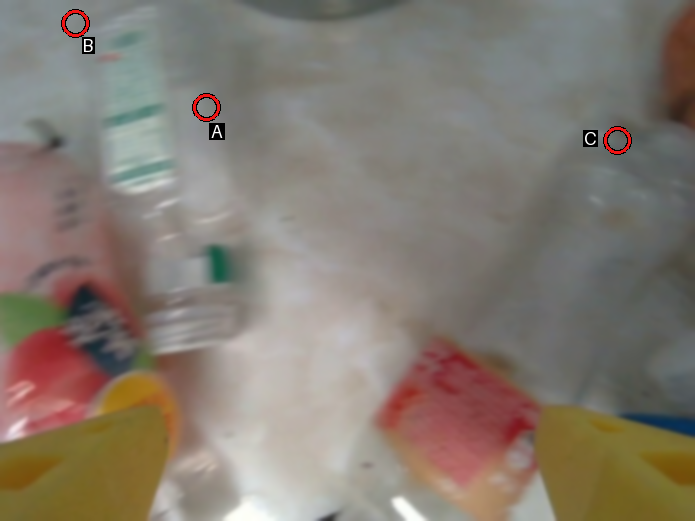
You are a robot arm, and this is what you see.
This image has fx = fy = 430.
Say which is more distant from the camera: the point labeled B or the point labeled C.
The point labeled B
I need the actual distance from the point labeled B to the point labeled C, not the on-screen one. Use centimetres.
34.5 cm
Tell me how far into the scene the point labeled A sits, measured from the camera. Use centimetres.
25.7 cm
